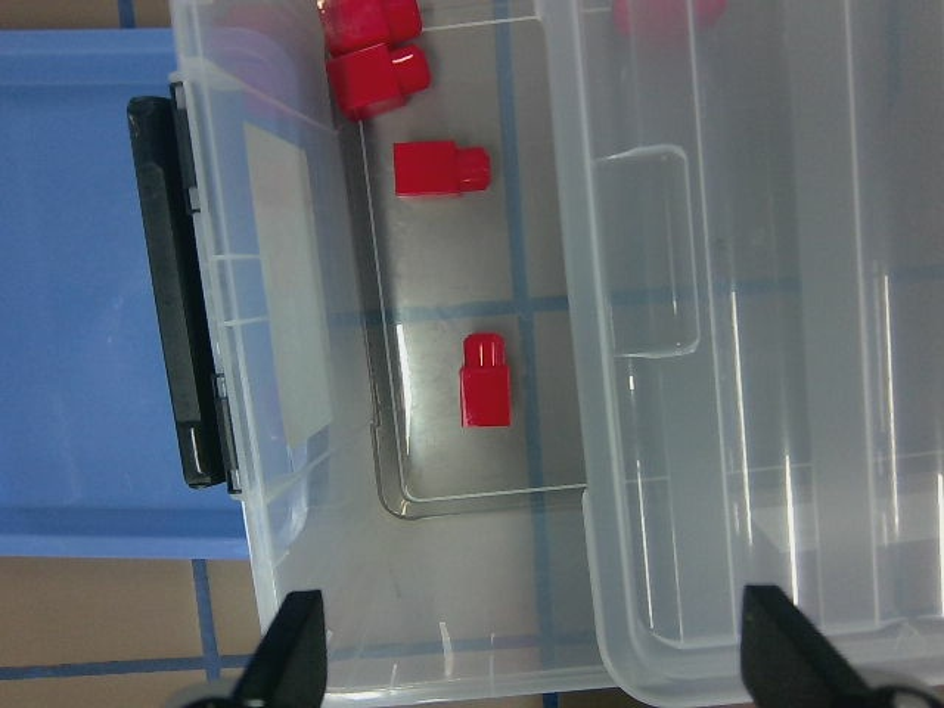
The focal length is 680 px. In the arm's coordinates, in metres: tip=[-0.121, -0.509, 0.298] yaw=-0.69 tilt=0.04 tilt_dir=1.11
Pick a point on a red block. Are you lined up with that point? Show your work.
Red block: at (483, 376)
Spot straight below the gripper: (503, 415)
Offset right in the picture ≈ -0.012 m
Offset up in the picture ≈ 0.024 m
Picture right, in the arm's axes = (cos(yaw), sin(yaw)) = (cos(-0.69), sin(-0.69)) = (0.771, -0.637)
Picture up, in the arm's axes = (-sin(yaw), cos(yaw)) = (0.637, 0.771)
Move = offset right * picture right + offset up * picture up = -0.012 * (0.771, -0.637) + 0.024 * (0.637, 0.771) = (0.006, 0.026) m
New position = tip + move = (-0.121, -0.509) + (0.006, 0.026) = (-0.115, -0.483) m
Length of the move = sqrt(0.006^2 + 0.026^2) = 0.027 m
Lined up (within 0.02 m)? 0.027 >= 0.02, so no
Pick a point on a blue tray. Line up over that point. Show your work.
Blue tray: at (93, 486)
Spot straight below the gripper: (503, 415)
Offset right in the picture ≈ -0.285 m
Offset up in the picture ≈ -0.050 m
Picture right, in the arm's axes = (cos(yaw), sin(yaw)) = (cos(-0.69), sin(-0.69)) = (0.771, -0.637)
Picture up, in the arm's axes = (-sin(yaw), cos(yaw)) = (0.637, 0.771)
Move = offset right * picture right + offset up * picture up = -0.285 * (0.771, -0.637) + (-0.050) * (0.637, 0.771) = (-0.252, 0.143) m
New position = tip + move = (-0.121, -0.509) + (-0.252, 0.143) = (-0.373, -0.366) m
Length of the move = sqrt((-0.252)^2 + 0.143^2) = 0.290 m
Already lined up (within 0.02 m)? 0.290 >= 0.02, so no
